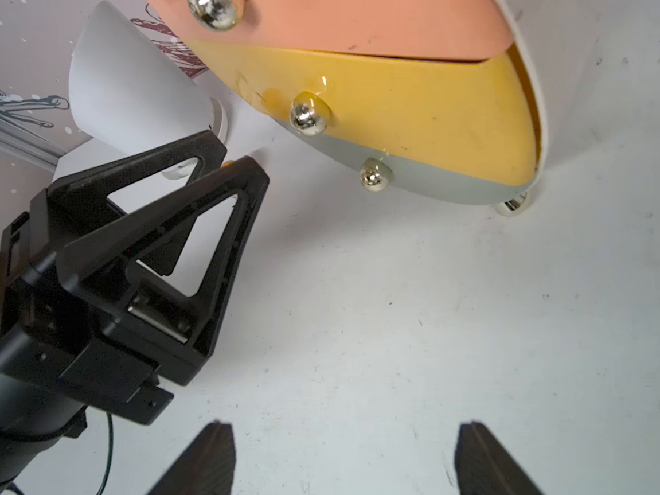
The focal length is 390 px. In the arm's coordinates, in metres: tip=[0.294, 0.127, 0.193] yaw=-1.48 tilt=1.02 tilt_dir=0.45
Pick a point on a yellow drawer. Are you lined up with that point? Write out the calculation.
Yellow drawer: pixel (428, 111)
Going straight down, the gripper lands at: (491, 433)
Error right in the image ≈ 0.021 m (measured in the arm's xy plane; from this camera angle, the point appears left of the landing spot)
Error up in the image ≈ 0.114 m
Image right, in the arm's axes = (cos(yaw), sin(yaw)) = (cos(-1.48), sin(-1.48)) = (0.091, -0.996)
Image up, in the arm's axes = (-sin(yaw), cos(yaw)) = (0.996, 0.091)
Move = error right × image right + error up × image up = 0.021 × (0.091, -0.996) + 0.114 × (0.996, 0.091) = (0.115, -0.011) m
Target = tip + move = (0.294, 0.127) + (0.115, -0.011) = (0.409, 0.116) m
Length of the move = √(0.115² + (-0.011)²) = 0.116 m
Lined up (within 0.02 m)? 0.116 ≥ 0.02, so no
